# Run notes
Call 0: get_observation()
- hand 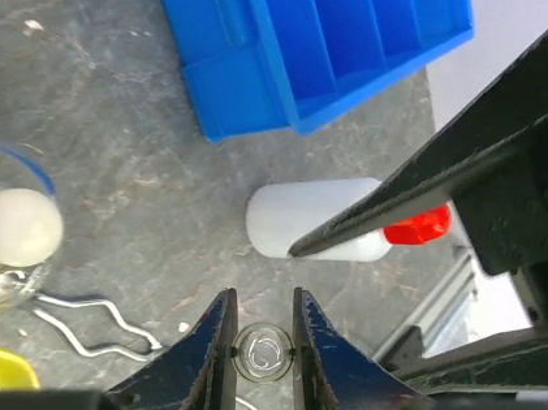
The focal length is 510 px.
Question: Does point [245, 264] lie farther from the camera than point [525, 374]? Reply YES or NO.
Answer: YES

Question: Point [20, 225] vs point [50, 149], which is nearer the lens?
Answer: point [20, 225]

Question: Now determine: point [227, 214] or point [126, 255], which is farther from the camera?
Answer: point [227, 214]

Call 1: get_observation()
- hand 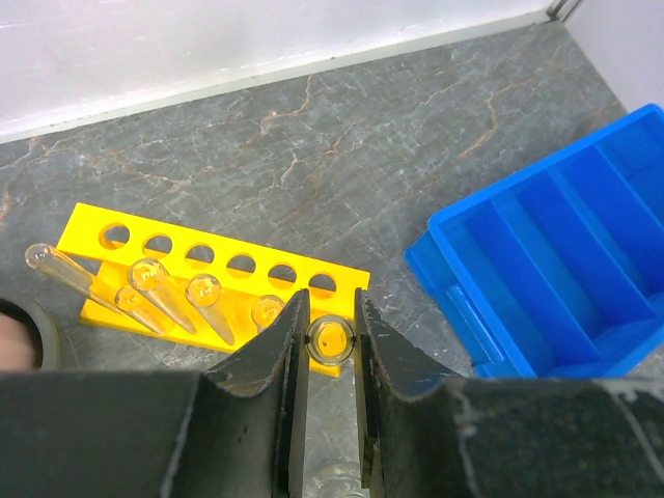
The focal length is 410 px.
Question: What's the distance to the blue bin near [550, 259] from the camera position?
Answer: approx. 0.459 m

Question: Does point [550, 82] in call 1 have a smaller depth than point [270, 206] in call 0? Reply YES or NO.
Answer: NO

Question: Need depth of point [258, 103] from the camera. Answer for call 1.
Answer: approx. 0.470 m

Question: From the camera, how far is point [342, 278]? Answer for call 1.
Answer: approx. 0.317 m

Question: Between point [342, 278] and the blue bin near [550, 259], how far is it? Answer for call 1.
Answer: approx. 0.277 m

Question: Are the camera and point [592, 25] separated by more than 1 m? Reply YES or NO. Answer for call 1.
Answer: NO

